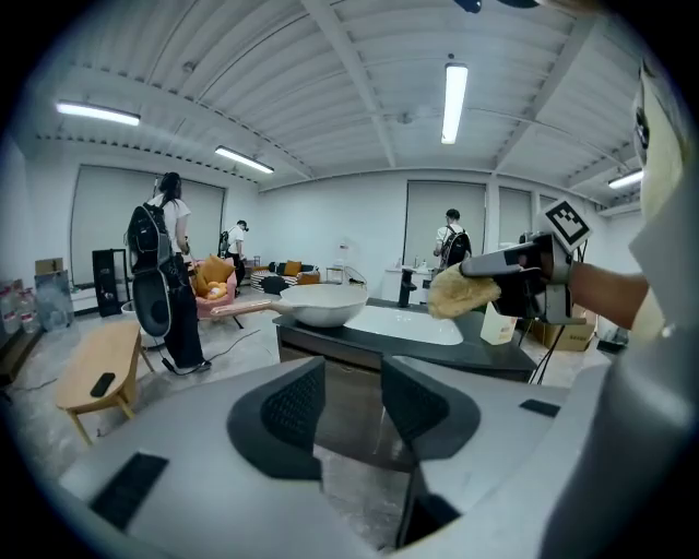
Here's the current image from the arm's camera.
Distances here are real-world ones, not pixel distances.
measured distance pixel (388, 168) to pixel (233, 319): 374.6 centimetres
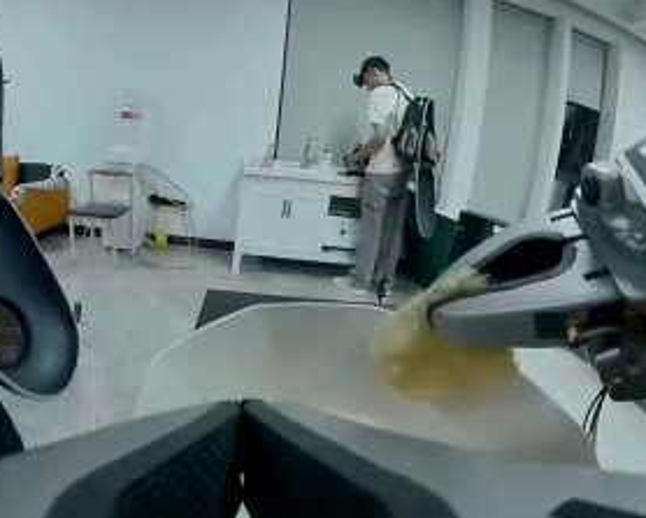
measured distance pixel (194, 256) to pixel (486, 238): 250.3 centimetres
